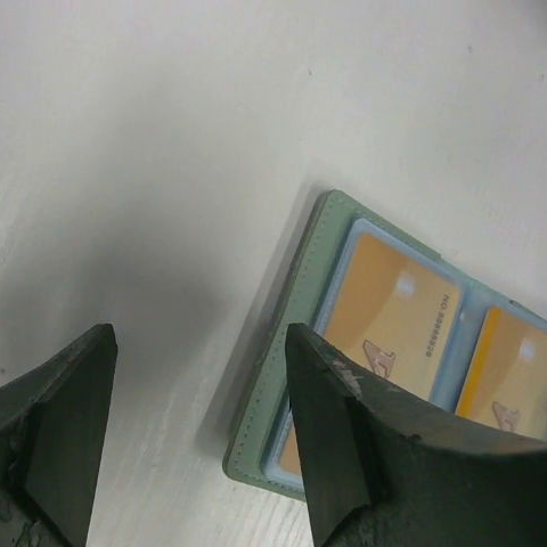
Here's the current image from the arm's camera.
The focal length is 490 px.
1. The gripper must shift which way to line up with the tan credit card at (398, 301), left or right? Reply in plain English.
From the hand's current position, the tan credit card at (398, 301) is to the right.
2. How much farther forward along the approach axis is the tan credit card at (398, 301) than the fingertips? Reply in plain English.
Along the tool axis, the tan credit card at (398, 301) sits beyond the tool tip by 1.0 inches.
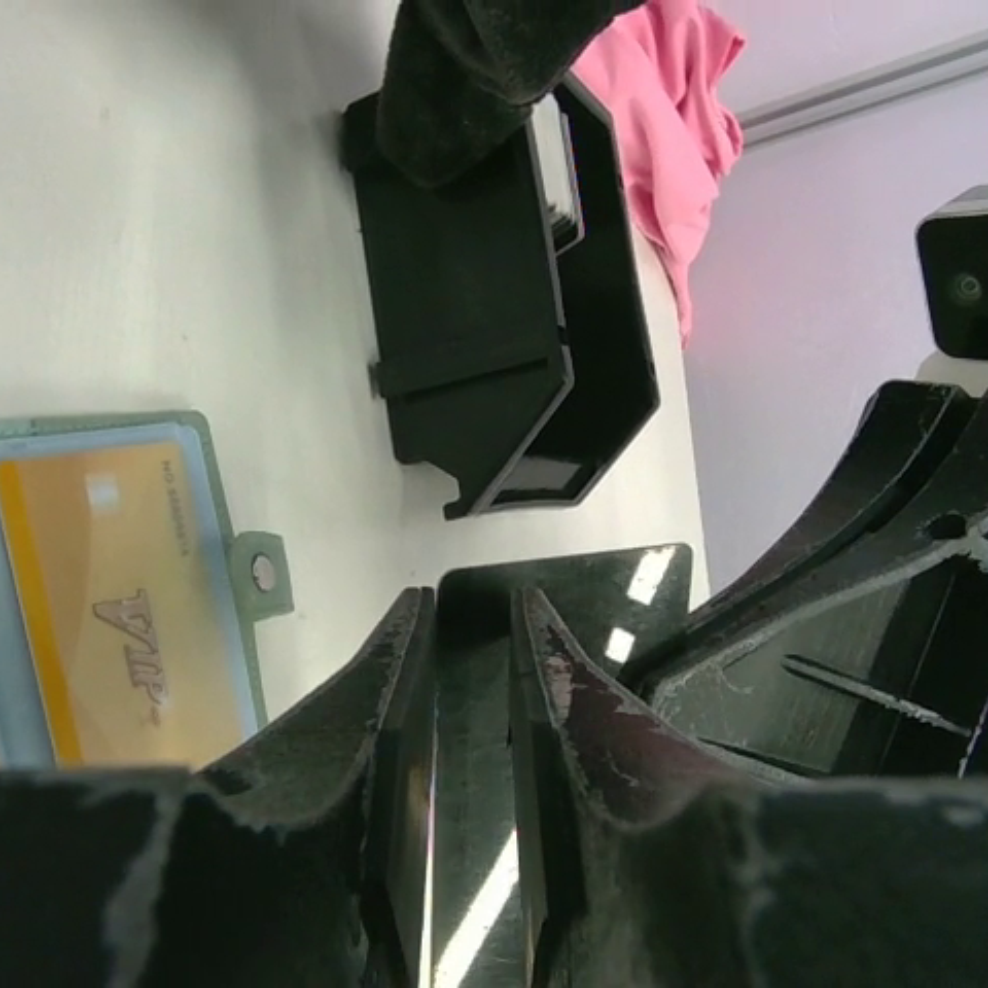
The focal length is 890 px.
3. The gripper must shift which way to line up with the thin credit card at (140, 674), left or right? Reply in plain English.
From the hand's current position, the thin credit card at (140, 674) is to the left.
4. How much farther forward along the approach axis is the thin credit card at (140, 674) than the fingertips? Reply in plain English.
Along the tool axis, the thin credit card at (140, 674) sits beyond the tool tip by 0.8 inches.
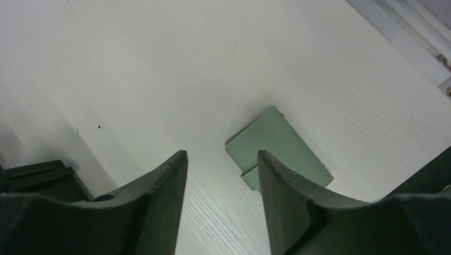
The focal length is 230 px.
5. The gripper must shift which way to line up with the sage-green card holder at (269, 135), left or right? Reply in plain English.
From the hand's current position, the sage-green card holder is to the right.
6. How much farther forward along the approach axis is the sage-green card holder than the fingertips? Reply in plain English.
Along the tool axis, the sage-green card holder sits beyond the tool tip by 3.1 inches.
